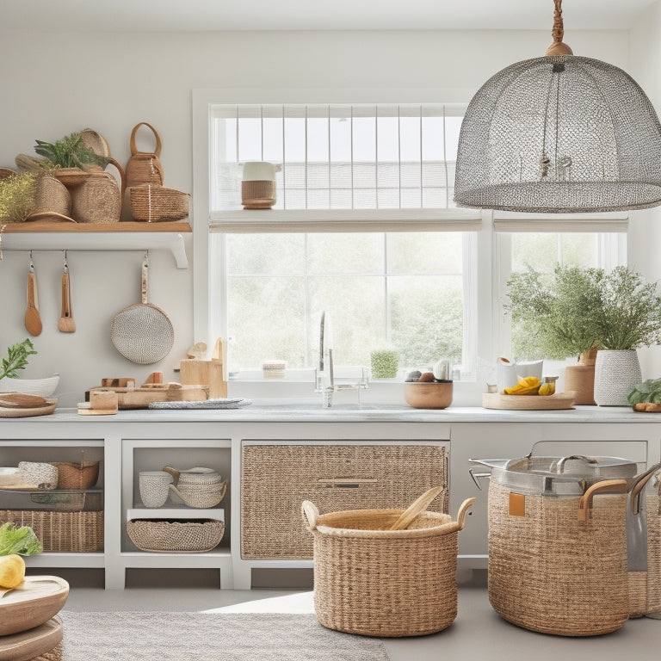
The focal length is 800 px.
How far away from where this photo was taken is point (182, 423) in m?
3.51

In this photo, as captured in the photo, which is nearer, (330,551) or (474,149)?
(474,149)

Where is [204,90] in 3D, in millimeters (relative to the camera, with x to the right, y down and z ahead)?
(-664, -1262, 4227)

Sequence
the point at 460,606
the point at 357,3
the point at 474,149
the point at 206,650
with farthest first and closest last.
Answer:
1. the point at 357,3
2. the point at 460,606
3. the point at 206,650
4. the point at 474,149

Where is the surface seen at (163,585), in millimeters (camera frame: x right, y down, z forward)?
(-755, 1157, 3641)

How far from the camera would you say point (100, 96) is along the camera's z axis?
425 cm

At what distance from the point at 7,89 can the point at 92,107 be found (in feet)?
1.49

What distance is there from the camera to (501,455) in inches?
137

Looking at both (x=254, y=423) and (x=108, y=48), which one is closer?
(x=254, y=423)

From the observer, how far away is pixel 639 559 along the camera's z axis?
9.70 ft

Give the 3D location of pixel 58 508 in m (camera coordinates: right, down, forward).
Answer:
(-1.20, 0.78, 3.54)

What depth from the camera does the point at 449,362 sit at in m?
3.92

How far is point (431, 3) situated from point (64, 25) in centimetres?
189

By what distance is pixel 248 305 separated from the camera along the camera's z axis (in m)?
4.29

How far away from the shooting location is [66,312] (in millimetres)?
4176

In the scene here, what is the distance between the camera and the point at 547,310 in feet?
13.3

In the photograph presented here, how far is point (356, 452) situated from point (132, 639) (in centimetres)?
118

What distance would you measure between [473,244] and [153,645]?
101 inches

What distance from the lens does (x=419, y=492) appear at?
346cm

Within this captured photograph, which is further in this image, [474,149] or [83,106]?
[83,106]

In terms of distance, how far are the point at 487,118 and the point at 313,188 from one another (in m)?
2.08

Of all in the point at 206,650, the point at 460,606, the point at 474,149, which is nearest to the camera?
the point at 474,149

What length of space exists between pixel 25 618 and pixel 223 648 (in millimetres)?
822
